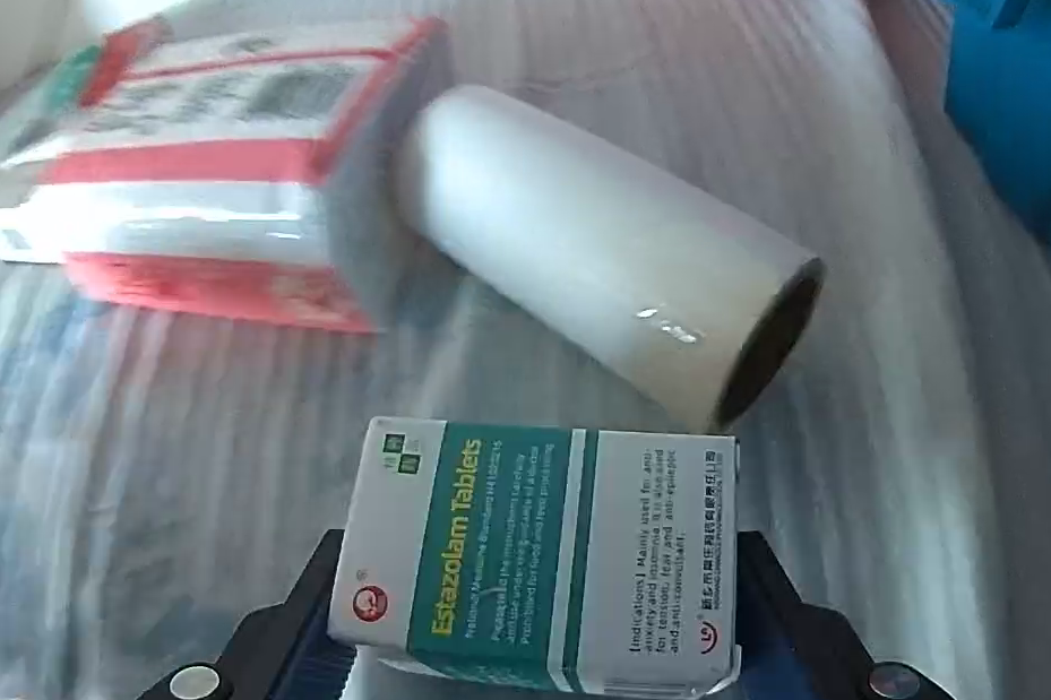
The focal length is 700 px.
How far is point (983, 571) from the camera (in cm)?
11.9
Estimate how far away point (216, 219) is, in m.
0.16
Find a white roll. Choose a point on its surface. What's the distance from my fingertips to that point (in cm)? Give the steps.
Where the fingertips would meet: at (550, 552), depth ≈ 12.9 cm
White roll: at (694, 300), depth ≈ 12.2 cm
Forward = object depth − fingertip depth = 12.2 − 12.9 = -0.7 cm
Right of the fingertips ≈ 2.6 cm
Down from the fingertips ≈ -4.7 cm
Total distance = √(forward² + right² + down²) = √((-0.7)² + 2.6² + (-4.7)²) = 5.4 cm
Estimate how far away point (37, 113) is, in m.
0.27
